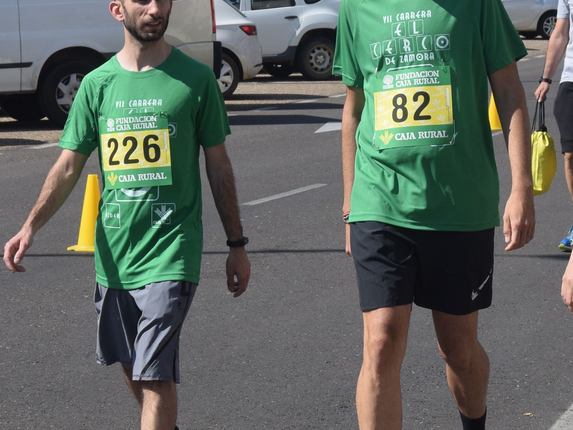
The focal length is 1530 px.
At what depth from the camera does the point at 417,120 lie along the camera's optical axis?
4.14 metres

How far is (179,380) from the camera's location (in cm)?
491

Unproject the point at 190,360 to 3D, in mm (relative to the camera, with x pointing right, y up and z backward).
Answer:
(-404, -615, -6487)

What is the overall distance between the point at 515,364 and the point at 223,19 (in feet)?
50.9

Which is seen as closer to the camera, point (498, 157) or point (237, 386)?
point (237, 386)

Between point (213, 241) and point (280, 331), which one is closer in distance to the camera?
point (280, 331)

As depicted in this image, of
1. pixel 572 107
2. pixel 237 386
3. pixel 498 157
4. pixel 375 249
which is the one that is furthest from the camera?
pixel 498 157

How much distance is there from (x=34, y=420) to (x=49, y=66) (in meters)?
12.4

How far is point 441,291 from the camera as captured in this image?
13.7 feet

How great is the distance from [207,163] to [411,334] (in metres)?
2.89

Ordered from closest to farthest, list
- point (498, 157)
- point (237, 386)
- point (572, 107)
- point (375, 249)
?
point (375, 249) → point (237, 386) → point (572, 107) → point (498, 157)

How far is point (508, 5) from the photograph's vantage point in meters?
35.2

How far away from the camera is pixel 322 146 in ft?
50.9

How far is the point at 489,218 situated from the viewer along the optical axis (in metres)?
4.23

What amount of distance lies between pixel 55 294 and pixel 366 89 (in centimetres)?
411

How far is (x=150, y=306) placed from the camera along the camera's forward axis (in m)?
4.34

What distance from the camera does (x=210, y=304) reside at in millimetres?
7733

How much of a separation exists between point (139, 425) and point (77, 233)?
4865 mm

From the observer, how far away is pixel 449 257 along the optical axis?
13.6 ft

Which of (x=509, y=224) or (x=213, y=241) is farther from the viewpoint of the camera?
(x=213, y=241)

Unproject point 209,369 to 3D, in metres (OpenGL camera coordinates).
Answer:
(-0.32, -0.64, -6.33)

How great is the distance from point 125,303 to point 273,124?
13.5m

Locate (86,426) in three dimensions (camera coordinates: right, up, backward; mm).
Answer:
(-714, -752, -5492)
